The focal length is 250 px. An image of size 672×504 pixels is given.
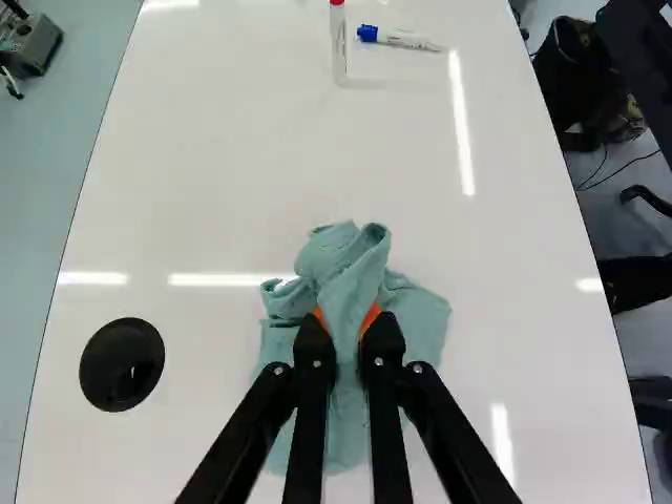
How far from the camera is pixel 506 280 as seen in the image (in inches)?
10.54

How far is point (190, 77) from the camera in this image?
13.63 inches

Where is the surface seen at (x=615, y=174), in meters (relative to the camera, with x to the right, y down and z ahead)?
(1.317, -0.426, 1.182)

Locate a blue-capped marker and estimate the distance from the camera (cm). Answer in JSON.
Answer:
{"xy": [397, 40], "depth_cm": 35.0}

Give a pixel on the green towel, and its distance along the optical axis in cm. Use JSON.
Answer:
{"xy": [347, 277], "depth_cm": 13.1}

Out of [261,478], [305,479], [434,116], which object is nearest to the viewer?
[305,479]

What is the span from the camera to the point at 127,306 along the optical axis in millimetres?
264

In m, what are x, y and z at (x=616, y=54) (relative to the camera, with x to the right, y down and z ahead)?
(0.671, -0.516, 0.577)

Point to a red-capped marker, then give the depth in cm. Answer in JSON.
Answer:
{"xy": [338, 44], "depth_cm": 29.0}

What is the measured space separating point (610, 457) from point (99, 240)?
57.8 centimetres

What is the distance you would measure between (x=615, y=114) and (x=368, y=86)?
1508mm

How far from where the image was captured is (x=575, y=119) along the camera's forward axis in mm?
1096

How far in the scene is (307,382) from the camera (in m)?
0.116

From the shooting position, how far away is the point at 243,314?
26.0 centimetres

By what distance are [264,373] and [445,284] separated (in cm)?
20.9

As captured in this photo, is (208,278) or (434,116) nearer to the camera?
(208,278)

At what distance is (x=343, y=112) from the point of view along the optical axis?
1.072 feet

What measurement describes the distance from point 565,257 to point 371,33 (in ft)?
1.273

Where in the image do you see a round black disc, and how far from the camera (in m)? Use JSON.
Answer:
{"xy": [122, 365], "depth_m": 0.246}

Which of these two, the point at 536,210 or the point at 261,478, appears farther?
the point at 536,210

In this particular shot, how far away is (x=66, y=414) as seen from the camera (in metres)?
0.236
